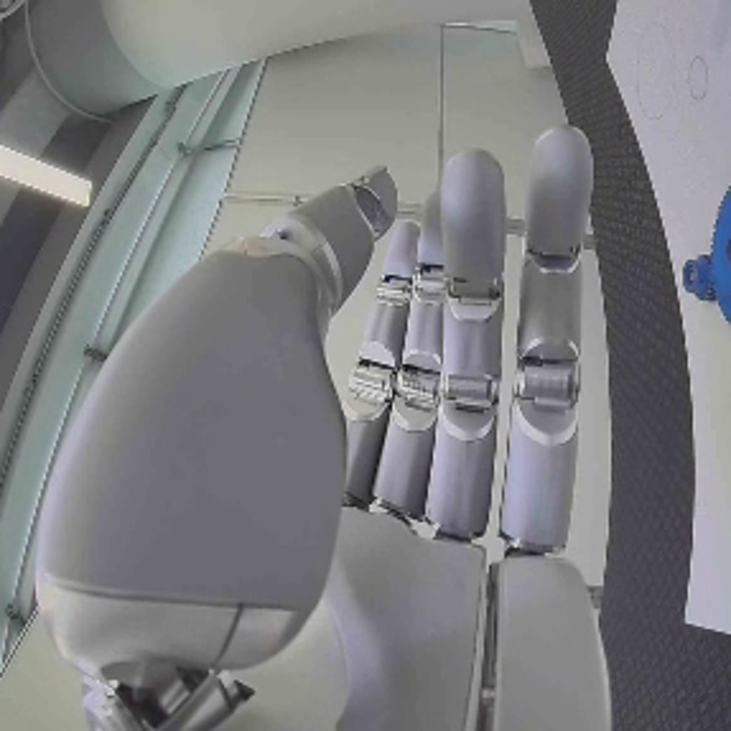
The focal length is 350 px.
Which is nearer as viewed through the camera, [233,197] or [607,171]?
[607,171]

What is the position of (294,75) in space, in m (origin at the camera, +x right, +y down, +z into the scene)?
(-0.302, -1.079, 1.344)

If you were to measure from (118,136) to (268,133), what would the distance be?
2.804 feet

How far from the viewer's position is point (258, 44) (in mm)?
918

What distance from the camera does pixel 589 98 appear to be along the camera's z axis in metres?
0.300

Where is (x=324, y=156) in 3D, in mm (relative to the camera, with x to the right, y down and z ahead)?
(-143, -634, 1204)

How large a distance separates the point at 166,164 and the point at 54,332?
0.953 metres

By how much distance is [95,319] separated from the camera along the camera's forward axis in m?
1.404

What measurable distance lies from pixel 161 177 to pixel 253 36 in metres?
0.996

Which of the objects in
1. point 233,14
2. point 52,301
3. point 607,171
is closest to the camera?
point 607,171

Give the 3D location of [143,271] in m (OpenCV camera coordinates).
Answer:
(-1.109, -0.361, 1.467)

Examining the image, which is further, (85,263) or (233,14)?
(85,263)

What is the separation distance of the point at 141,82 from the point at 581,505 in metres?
2.011

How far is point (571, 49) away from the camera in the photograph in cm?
32.6

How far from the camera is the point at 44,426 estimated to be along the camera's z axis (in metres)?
1.248

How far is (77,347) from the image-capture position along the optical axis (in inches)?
52.84

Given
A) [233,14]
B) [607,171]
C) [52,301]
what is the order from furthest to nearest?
[52,301], [233,14], [607,171]

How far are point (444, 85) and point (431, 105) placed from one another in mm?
117

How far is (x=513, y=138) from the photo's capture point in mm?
1110

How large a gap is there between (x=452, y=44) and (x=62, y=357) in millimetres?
2218

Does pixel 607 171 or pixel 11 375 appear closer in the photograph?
pixel 607 171

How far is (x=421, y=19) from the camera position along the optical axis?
0.812 m

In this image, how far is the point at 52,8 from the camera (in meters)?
0.724
